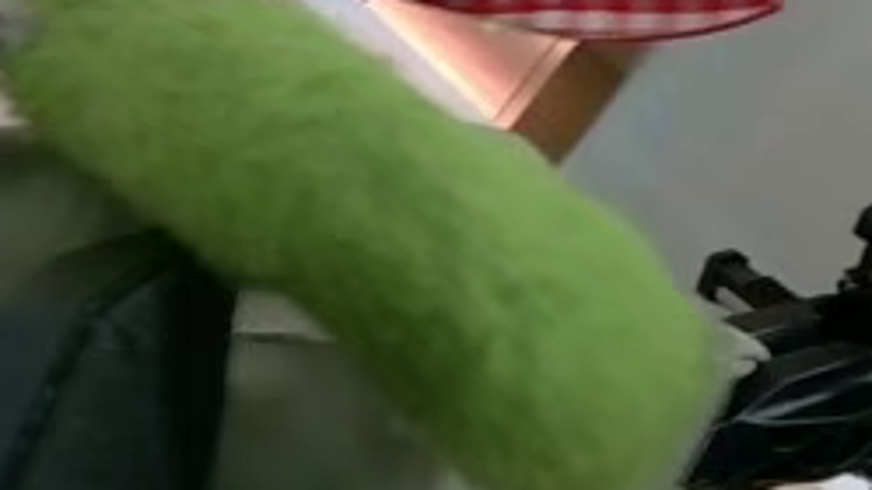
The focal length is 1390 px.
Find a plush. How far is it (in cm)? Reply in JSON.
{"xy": [369, 218], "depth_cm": 8.2}
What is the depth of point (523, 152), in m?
0.090
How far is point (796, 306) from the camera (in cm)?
29.6
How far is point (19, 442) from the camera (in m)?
0.065
